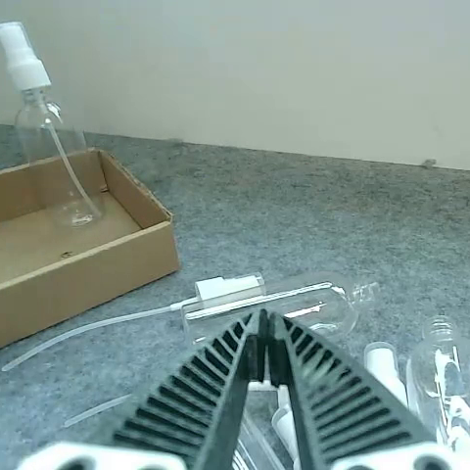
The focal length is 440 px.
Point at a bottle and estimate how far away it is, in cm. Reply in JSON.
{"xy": [67, 173], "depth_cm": 33.3}
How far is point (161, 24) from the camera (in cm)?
42.4
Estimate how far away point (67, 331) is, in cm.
26.9
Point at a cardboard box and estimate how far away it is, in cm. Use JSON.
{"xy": [43, 273], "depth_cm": 24.8}
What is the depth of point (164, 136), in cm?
49.5
